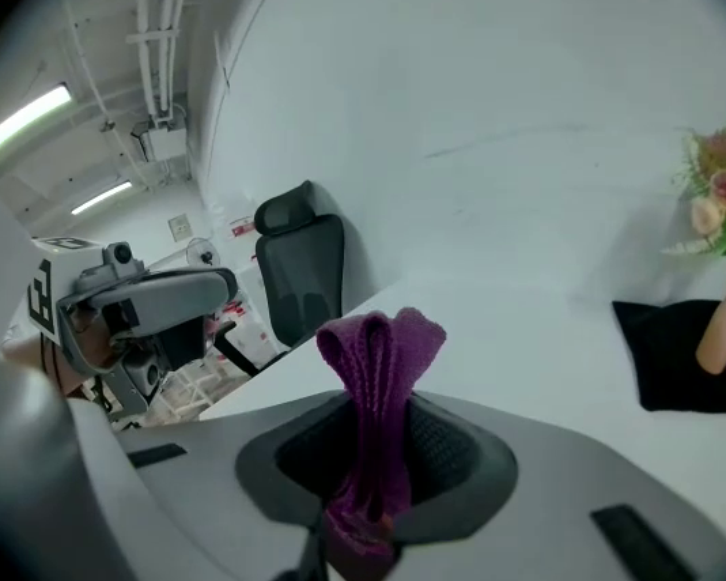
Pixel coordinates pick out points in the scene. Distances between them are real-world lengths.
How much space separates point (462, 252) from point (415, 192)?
18.5cm

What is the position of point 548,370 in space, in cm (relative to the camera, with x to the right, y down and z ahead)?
(23.9, 10.8, 19.7)

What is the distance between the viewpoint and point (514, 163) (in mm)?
273

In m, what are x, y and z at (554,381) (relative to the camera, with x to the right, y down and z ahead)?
(0.234, 0.117, 0.181)

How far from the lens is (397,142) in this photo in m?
0.421

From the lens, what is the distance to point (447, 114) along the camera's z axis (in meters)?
0.311

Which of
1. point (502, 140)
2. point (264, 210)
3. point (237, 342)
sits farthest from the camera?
point (237, 342)

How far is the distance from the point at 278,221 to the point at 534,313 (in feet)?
3.011

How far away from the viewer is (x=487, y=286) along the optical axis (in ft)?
1.388

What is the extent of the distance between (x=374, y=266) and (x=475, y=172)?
43.2 cm

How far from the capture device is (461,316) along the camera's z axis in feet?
1.193

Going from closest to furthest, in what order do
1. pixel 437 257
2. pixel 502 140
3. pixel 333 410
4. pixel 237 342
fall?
pixel 333 410 → pixel 502 140 → pixel 437 257 → pixel 237 342

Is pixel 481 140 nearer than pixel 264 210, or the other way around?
pixel 481 140

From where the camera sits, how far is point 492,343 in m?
0.278

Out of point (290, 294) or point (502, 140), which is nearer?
point (502, 140)

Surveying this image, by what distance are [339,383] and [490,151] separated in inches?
19.19

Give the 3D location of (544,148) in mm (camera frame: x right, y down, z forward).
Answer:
(297, -239, 223)

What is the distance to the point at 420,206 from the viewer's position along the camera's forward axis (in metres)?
0.463

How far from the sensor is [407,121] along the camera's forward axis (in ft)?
1.238

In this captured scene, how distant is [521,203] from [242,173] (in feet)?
5.459

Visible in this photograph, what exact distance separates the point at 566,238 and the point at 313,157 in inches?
30.87

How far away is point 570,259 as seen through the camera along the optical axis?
0.269 meters

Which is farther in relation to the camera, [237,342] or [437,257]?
[237,342]
